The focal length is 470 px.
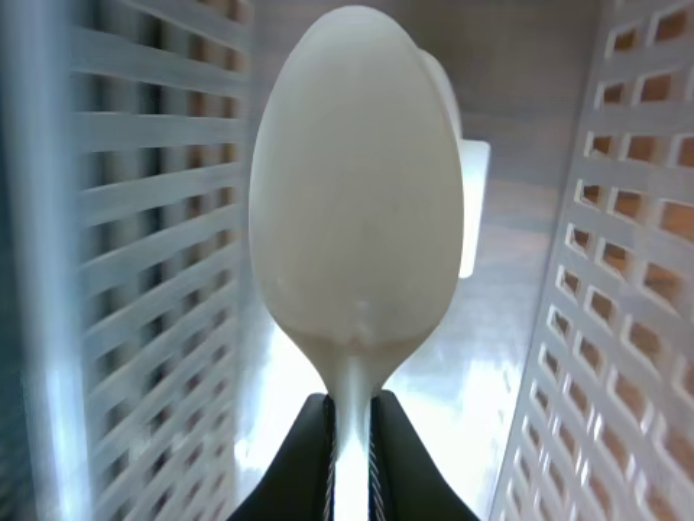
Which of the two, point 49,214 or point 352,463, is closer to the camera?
point 49,214

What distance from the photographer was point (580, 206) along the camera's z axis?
0.460 feet

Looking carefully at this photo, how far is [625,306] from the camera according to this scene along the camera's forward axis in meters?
0.112

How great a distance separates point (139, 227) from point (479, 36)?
110 mm

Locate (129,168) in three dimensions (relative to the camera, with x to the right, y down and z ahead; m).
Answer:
(-0.045, -0.019, 0.095)

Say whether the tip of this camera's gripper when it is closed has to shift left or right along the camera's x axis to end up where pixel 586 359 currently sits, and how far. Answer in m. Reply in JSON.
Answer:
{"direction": "right", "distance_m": 0.066}

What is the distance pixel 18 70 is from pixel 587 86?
143mm

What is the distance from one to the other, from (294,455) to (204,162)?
9.0 centimetres

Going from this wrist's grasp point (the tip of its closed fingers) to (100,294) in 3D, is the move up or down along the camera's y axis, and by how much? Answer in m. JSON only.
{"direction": "up", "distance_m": 0.028}

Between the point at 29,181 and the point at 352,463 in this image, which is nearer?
the point at 29,181

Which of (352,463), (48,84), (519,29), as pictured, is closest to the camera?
(48,84)

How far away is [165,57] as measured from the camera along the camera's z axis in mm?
103

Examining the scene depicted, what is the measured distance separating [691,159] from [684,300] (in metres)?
0.029

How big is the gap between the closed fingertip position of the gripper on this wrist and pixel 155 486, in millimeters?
65

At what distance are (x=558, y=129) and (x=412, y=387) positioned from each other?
10.0cm

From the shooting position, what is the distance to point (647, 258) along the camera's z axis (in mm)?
105

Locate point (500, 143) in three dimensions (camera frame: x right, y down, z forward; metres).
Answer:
(0.048, -0.036, 0.147)

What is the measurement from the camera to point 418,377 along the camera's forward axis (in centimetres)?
17.1

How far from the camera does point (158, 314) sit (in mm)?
115

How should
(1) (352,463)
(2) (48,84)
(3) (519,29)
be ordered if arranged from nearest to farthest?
1. (2) (48,84)
2. (1) (352,463)
3. (3) (519,29)

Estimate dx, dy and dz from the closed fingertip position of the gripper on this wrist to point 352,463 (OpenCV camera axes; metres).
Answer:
(0.002, 0.008, 0.003)

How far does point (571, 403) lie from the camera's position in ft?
0.434

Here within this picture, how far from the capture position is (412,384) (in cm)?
17.2

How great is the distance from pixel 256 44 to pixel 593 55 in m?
0.101

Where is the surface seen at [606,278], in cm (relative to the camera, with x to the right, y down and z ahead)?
(6.7, 0.5, 12.1)

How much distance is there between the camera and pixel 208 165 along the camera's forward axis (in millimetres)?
133

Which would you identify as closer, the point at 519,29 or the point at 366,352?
the point at 366,352
